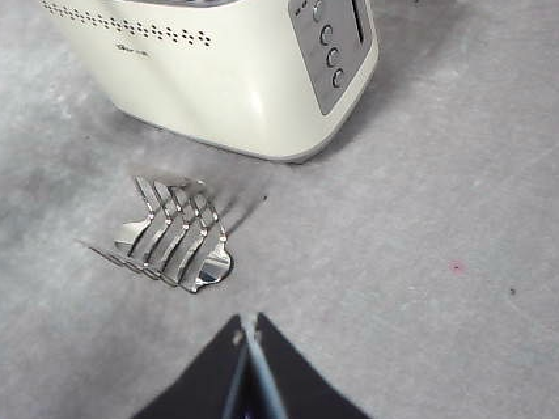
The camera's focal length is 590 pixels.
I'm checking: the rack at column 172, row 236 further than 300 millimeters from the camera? Yes
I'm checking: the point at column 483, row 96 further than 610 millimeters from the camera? No
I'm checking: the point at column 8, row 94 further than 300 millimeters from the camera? Yes
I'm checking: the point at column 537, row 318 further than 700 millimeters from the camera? No
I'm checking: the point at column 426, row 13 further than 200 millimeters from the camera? Yes
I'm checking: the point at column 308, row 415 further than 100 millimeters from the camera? No
